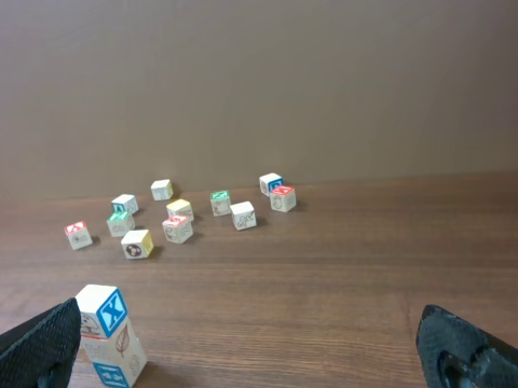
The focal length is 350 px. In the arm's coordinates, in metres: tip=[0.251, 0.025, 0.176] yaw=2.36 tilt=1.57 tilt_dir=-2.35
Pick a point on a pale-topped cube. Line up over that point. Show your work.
Pale-topped cube: pixel (138, 246)
Spot straight below the gripper: below the picture
Gap right in the picture ≈ -0.179 m
Gap up in the picture ≈ 0.331 m
Picture right, in the arm's axes = (cos(yaw), sin(yaw)) = (cos(2.36), sin(2.36)) = (-0.710, 0.704)
Picture up, in the arm's axes = (-sin(yaw), cos(yaw)) = (-0.704, -0.710)
Move = gap right × picture right + gap up × picture up = -0.179 × (-0.710, 0.704) + 0.331 × (-0.704, -0.710) = (-0.106, -0.361) m
Goal = tip + move = (0.251, 0.025) + (-0.106, -0.361) = (0.145, -0.336) m
Distance to move = √((-0.106)² + (-0.361)²) = 0.376 m
Lined up before the move (within 0.02 m)? 0.376 ≥ 0.02, so no
